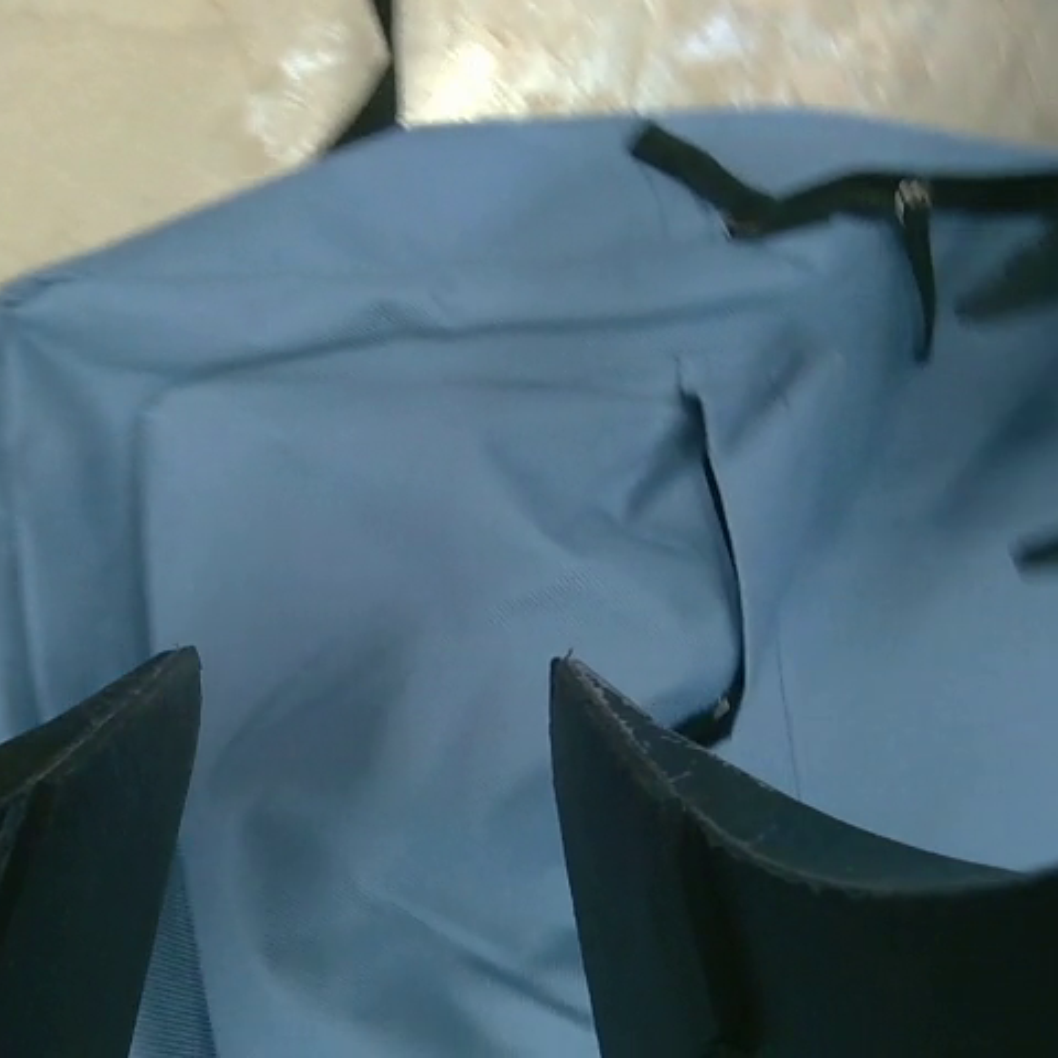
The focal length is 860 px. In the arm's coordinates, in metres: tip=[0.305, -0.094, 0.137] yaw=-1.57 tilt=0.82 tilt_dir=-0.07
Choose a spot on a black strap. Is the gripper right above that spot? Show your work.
Black strap: pixel (902, 199)
Where the gripper would land: (361, 619)
Error right in the image ≈ 0.164 m
Error up in the image ≈ 0.125 m
Image right, in the arm's axes = (cos(yaw), sin(yaw)) = (cos(-1.57), sin(-1.57)) = (0.001, -1.000)
Image up, in the arm's axes = (-sin(yaw), cos(yaw)) = (1.000, 0.001)
Move = error right * image right + error up * image up = 0.164 * (0.001, -1.000) + 0.125 * (1.000, 0.001) = (0.125, -0.164) m
Goal = tip + move = (0.305, -0.094) + (0.125, -0.164) = (0.430, -0.258) m
Length of the move = sqrt(0.125^2 + (-0.164)^2) = 0.206 m
Lined up (within 0.02 m)? 0.206 >= 0.02, so no
